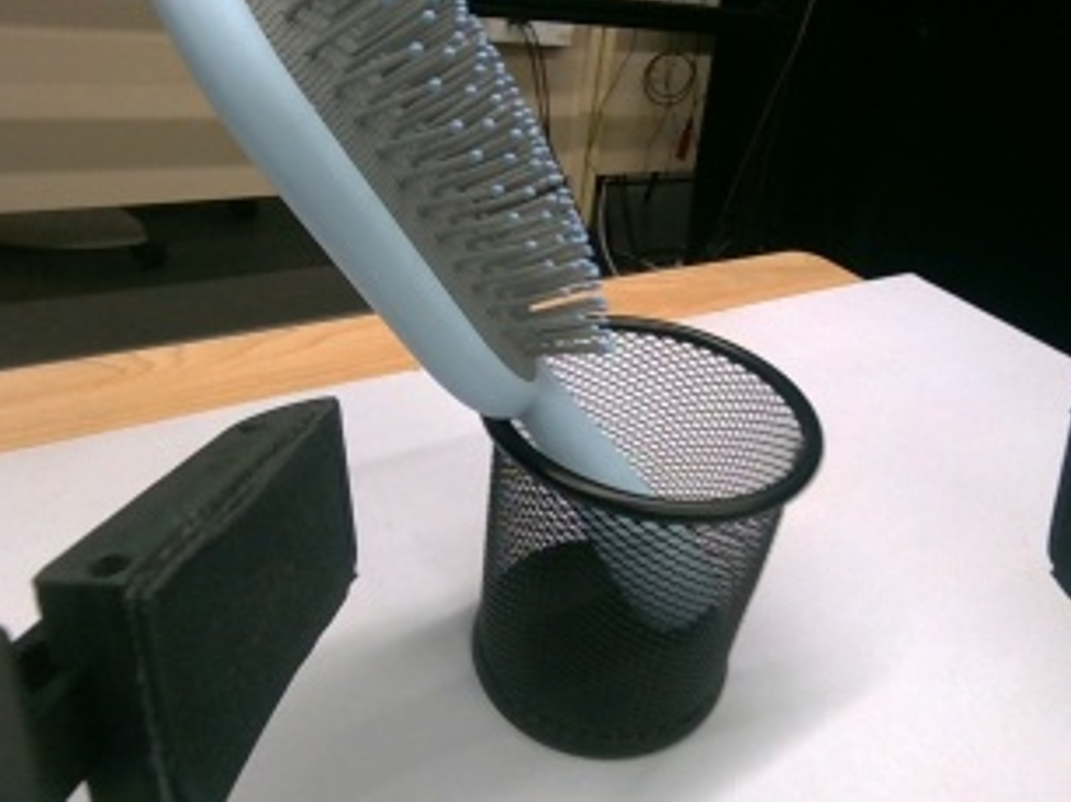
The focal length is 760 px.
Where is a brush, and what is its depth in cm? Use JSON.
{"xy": [337, 54], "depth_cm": 12.1}
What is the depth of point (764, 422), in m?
0.218
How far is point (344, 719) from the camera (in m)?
0.214
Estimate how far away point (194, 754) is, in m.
0.061
